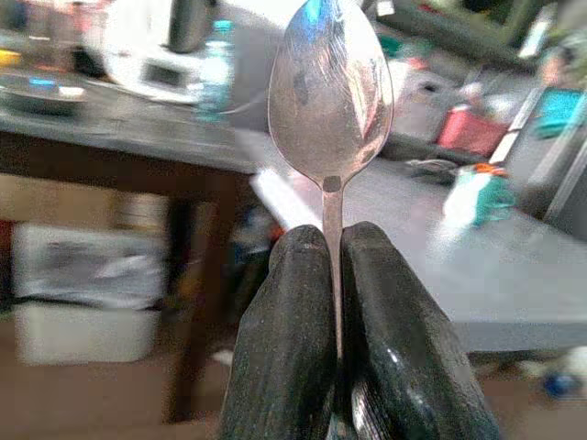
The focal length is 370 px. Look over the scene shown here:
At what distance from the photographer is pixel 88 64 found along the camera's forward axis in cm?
99.9

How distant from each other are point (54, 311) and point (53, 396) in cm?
21.0

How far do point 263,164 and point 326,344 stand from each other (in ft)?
2.084

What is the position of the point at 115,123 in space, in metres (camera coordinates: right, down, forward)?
(-0.314, -0.162, 0.656)

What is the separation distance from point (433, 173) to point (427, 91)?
271 millimetres

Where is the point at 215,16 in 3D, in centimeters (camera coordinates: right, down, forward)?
(-20.7, -53.8, 100.5)

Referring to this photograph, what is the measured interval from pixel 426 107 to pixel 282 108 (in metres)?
1.095

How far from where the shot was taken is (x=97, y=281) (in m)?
0.949

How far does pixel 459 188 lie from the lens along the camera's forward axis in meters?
0.699

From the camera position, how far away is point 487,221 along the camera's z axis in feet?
2.265

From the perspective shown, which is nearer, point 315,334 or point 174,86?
point 315,334

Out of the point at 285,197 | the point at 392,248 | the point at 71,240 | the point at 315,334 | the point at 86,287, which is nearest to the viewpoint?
the point at 315,334

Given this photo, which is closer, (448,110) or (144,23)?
(144,23)

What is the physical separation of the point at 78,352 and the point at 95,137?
28.12 inches

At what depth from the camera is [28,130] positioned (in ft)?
1.755

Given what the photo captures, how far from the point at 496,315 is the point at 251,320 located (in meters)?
0.387

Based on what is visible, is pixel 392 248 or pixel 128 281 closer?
pixel 392 248

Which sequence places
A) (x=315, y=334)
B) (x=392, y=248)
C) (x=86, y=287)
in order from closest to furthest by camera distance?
(x=315, y=334), (x=392, y=248), (x=86, y=287)

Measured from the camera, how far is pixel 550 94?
3.770 ft

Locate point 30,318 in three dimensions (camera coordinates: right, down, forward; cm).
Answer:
(-64.8, 25.9, 91.6)

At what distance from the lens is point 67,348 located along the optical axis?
0.988 meters

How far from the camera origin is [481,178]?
0.659m

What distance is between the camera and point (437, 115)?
112.7 cm
